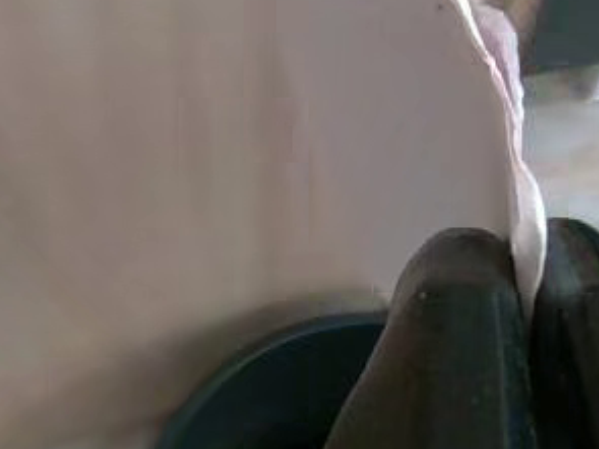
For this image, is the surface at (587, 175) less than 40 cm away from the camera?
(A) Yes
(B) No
B
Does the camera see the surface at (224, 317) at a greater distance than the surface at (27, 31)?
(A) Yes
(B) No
A
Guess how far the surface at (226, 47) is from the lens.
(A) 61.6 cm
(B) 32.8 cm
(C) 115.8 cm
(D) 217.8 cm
B
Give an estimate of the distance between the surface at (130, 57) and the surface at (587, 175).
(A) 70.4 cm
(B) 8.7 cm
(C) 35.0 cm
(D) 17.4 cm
A
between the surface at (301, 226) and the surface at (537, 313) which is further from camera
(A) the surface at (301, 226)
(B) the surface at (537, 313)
A
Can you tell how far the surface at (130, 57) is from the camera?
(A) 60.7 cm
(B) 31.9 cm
B
